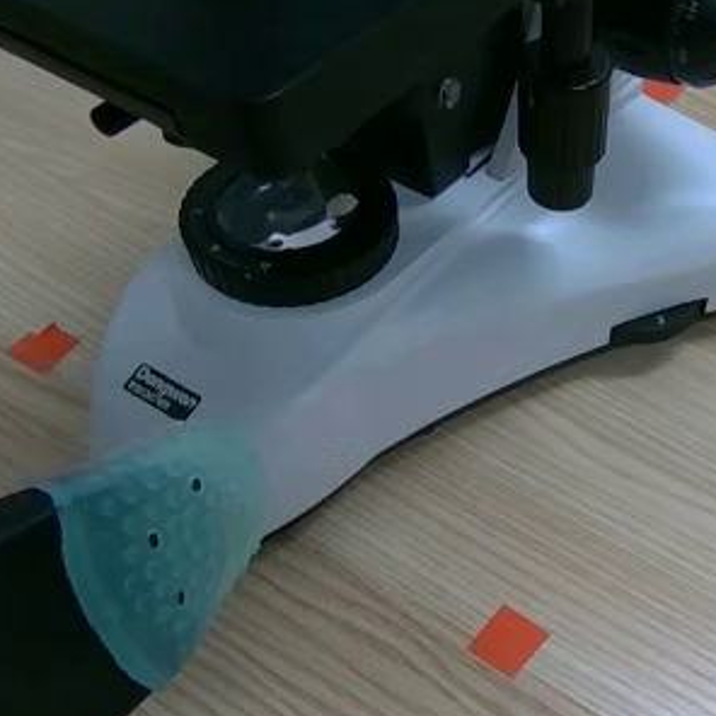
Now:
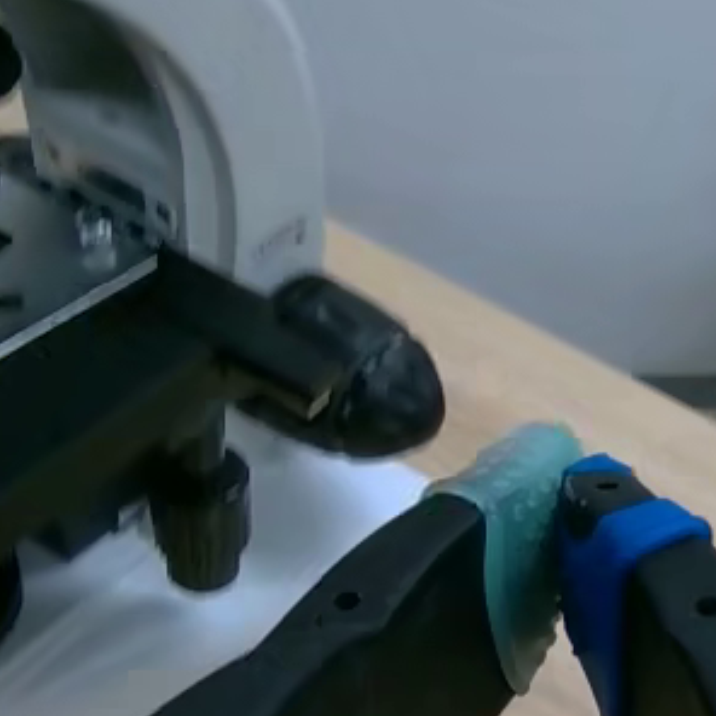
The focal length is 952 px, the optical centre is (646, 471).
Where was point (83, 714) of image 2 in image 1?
[461, 335]
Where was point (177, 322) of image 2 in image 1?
out of view
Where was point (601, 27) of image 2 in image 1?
out of view
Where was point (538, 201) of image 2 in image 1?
out of view
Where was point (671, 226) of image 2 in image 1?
out of view
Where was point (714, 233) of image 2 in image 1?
out of view
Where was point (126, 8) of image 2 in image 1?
out of view
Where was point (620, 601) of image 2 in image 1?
on the gripper
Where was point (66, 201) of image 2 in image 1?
out of view
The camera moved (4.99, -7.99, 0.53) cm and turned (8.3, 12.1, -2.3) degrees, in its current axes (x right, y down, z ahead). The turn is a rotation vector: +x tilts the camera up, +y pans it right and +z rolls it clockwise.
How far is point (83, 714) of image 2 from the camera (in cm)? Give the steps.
Same point in image 1: (461, 335)
Lens distortion: too large to triangulate
Depth by eye ≈ 29.1 cm
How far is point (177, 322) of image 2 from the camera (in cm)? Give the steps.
Same point in image 1: out of view, so can't triangulate
Depth by eye ≈ 23.3 cm
